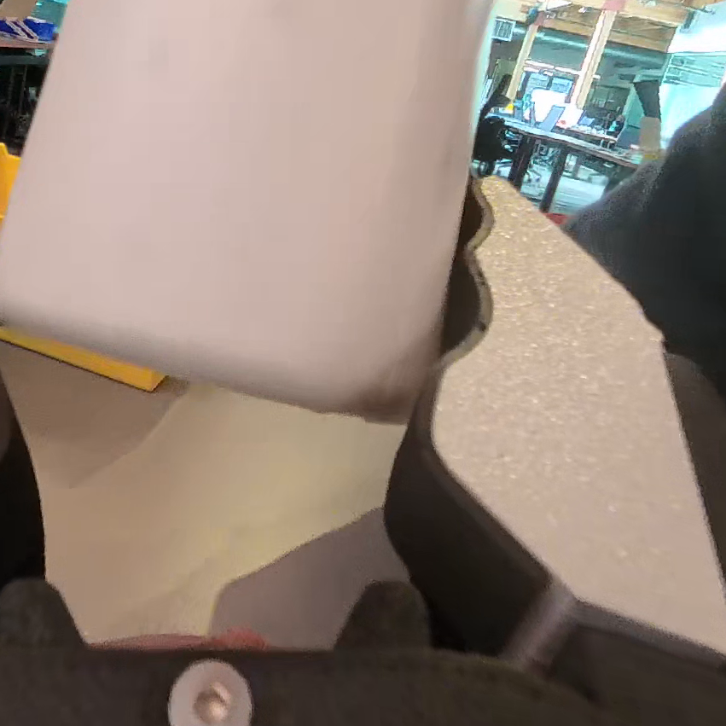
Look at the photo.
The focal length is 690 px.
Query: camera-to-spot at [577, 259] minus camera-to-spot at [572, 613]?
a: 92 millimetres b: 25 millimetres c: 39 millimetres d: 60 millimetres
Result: c
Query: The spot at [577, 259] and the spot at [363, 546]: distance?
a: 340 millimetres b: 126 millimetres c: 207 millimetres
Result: a
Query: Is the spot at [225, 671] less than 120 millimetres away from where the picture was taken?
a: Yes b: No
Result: a
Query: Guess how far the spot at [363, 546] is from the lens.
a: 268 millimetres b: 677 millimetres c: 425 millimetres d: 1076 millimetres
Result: c
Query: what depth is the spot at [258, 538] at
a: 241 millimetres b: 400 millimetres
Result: b
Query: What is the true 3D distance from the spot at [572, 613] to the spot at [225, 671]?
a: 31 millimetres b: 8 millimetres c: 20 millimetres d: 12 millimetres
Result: a
